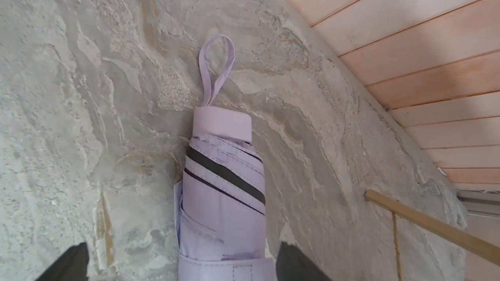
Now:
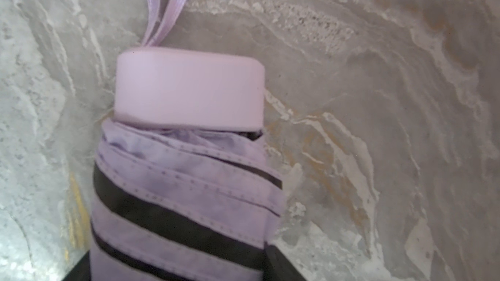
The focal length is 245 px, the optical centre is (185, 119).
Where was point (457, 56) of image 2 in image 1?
[291, 135]
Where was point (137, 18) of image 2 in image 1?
[140, 111]
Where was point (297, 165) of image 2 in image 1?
hidden
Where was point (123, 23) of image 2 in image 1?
[134, 113]
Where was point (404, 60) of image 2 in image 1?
[267, 135]
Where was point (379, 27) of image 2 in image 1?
[254, 120]
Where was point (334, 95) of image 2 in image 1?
hidden
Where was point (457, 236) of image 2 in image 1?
[305, 232]
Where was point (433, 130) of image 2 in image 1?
[285, 172]
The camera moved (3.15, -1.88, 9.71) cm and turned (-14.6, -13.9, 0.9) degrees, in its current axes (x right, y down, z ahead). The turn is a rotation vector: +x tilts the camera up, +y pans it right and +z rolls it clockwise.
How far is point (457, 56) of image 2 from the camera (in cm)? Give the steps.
In image 1: (291, 135)
Lens distortion: small
Corrected for the turn = (291, 135) rotated by (14.6, 13.9, -0.9) degrees = (375, 67)
Shift in x = 375 − 457 = -82 px
Pixels from centre = 375 − 185 = 190 px
Depth = (focal length × move right − pixels from centre × move ahead) / shift = (245 × 3.15 − 190 × 9.71) / (-82) = (771.75 − 1844.9) / (-82) = -1073.15 / (-82) = 13.1 cm
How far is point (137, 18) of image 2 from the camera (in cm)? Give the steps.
In image 1: (140, 111)
Lens distortion: small, but non-square pixels can throw off triangulation
Depth ≈ 9.9 cm
